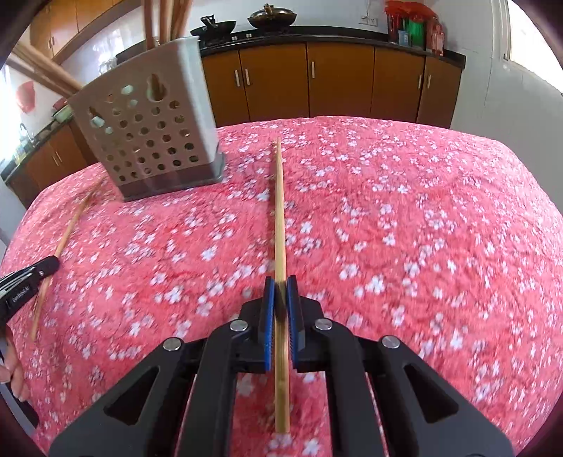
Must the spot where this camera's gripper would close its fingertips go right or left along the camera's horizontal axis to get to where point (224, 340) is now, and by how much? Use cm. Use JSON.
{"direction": "left", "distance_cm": 2.1}

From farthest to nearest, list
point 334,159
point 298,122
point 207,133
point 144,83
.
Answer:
point 298,122 > point 334,159 > point 207,133 > point 144,83

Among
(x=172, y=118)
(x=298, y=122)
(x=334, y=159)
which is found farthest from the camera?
(x=298, y=122)

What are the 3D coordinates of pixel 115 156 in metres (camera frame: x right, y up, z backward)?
(-0.168, 0.073, -0.164)

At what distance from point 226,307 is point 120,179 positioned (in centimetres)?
18.7

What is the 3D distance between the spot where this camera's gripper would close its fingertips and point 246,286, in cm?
2.3

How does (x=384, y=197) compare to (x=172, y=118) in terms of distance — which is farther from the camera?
(x=384, y=197)

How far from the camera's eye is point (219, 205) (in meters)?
0.184

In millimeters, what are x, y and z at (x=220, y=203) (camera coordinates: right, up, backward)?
(-54, 22, -185)

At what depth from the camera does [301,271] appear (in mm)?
138

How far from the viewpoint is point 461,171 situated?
0.204 meters

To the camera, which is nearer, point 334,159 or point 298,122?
point 334,159

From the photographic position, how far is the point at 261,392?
91 millimetres

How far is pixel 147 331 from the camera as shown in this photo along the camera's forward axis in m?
0.113

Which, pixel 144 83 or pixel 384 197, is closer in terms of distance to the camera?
pixel 144 83

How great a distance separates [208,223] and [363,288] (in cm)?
12.7

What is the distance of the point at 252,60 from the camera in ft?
3.167

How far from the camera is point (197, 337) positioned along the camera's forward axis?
0.369 feet

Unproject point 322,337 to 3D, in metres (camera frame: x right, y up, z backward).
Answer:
(0.015, -0.041, -0.072)

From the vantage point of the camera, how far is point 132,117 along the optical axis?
13.8 centimetres

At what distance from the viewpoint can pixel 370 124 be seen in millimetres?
279

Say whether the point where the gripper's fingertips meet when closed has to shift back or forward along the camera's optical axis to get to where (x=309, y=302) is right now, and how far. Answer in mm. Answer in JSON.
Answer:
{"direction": "back", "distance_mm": 32}

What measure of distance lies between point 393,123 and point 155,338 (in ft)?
1.305

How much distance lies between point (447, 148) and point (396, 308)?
0.903 feet

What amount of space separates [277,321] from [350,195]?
0.398 ft

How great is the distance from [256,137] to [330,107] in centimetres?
121.7

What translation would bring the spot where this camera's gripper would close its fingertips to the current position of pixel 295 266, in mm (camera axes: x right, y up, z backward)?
(9, 12, -11)
